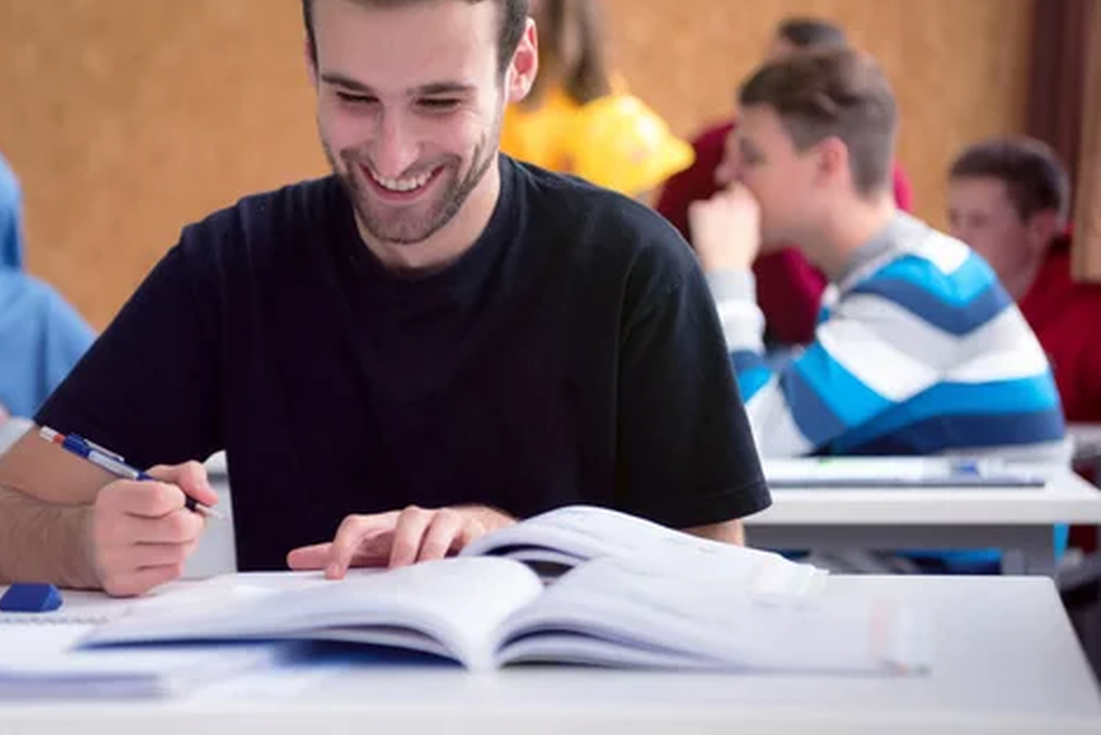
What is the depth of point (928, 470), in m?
2.417
